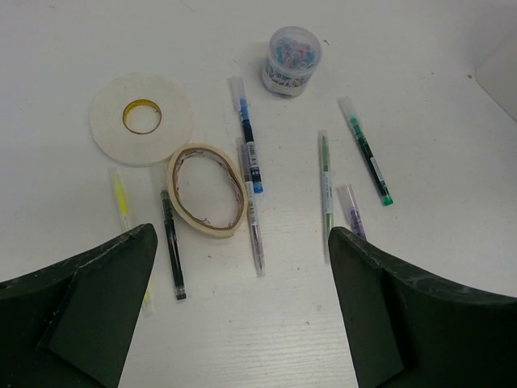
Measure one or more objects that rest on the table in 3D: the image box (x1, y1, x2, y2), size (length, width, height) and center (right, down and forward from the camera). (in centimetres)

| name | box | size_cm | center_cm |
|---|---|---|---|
| clear plastic container | [262, 27, 322, 97] | [5.9, 5.6, 5.2] | [3.5, -14.7, 36.6] |

